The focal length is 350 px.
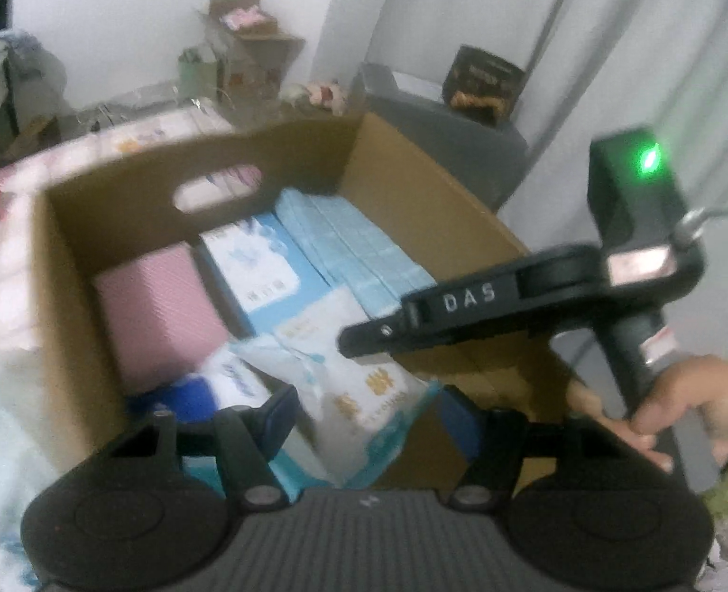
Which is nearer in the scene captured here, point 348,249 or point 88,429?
point 88,429

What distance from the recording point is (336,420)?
203mm

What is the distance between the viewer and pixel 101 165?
0.172m

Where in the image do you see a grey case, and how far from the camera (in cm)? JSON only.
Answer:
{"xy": [451, 128], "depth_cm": 91.8}

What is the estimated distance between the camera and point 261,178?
0.948ft

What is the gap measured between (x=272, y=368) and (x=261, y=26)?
154.2 centimetres

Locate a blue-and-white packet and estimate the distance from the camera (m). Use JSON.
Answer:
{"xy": [223, 389], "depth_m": 0.183}

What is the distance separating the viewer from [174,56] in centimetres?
122.0

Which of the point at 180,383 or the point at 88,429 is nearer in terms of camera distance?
the point at 88,429

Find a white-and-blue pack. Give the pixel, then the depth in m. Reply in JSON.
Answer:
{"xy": [256, 266], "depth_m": 0.269}

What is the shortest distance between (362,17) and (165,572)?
64.23 inches

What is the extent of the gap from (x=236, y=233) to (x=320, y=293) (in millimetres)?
89

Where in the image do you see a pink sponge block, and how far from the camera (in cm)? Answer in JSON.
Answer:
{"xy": [161, 313], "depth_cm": 21.1}

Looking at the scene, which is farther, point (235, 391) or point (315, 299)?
point (315, 299)

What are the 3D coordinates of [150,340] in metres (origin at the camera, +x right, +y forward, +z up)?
(-0.138, 0.198, -0.027)

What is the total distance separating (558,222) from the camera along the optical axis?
1.014 m

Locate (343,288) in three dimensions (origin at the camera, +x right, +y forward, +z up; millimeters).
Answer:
(-15, 263, 5)

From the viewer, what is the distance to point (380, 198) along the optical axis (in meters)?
0.332

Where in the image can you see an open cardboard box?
(413, 175)

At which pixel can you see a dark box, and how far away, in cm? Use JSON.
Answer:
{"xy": [489, 80], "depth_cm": 81.3}

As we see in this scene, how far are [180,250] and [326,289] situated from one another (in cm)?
11.9

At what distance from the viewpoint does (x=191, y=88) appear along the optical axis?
124.0 centimetres

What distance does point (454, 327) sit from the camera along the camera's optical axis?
119 mm
